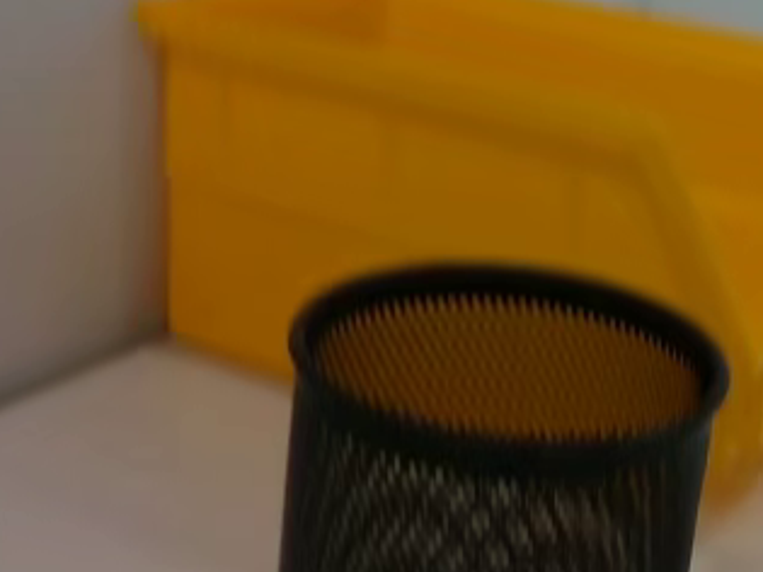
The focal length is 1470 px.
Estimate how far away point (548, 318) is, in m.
0.31
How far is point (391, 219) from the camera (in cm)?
43.0
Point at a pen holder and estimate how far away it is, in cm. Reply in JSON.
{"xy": [495, 529], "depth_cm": 24.5}
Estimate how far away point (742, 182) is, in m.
0.51
